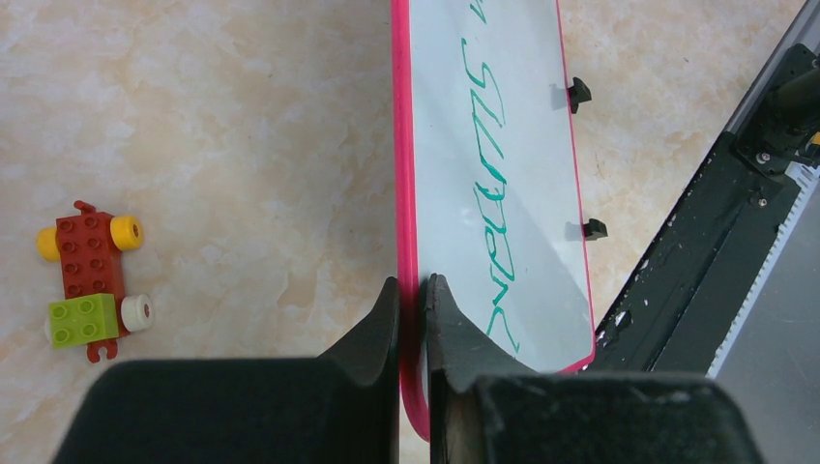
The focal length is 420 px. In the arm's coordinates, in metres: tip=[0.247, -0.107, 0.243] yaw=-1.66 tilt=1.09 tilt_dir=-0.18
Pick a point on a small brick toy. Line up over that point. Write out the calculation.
Small brick toy: at (90, 280)
Where the gripper would land: (417, 286)
Error right in the image ~ -0.211 m
Error up in the image ~ 0.017 m
Image right, in the arm's axes = (cos(yaw), sin(yaw)) = (cos(-1.66), sin(-1.66)) = (-0.089, -0.996)
Image up, in the arm's axes = (-sin(yaw), cos(yaw)) = (0.996, -0.089)
Move = error right * image right + error up * image up = -0.211 * (-0.089, -0.996) + 0.017 * (0.996, -0.089) = (0.036, 0.209) m
Goal = tip + move = (0.247, -0.107) + (0.036, 0.209) = (0.283, 0.102) m
Length of the move = sqrt(0.036**2 + 0.209**2) = 0.212 m
Lined up already (within 0.02 m)? 0.212 >= 0.02, so no
